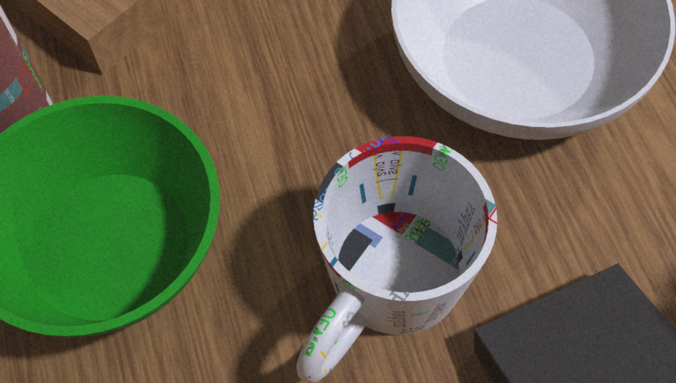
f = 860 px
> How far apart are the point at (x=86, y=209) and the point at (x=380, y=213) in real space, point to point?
5.5 inches.
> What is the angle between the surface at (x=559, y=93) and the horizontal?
0°.
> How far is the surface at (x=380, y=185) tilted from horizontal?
84°.
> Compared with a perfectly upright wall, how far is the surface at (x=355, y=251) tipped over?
90°.
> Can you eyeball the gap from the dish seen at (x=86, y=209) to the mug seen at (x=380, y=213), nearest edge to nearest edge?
1.7 inches.
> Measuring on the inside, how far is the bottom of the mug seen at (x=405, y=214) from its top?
2.1 inches.
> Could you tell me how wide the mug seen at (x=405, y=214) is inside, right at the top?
2.6 inches.
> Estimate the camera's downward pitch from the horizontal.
62°.
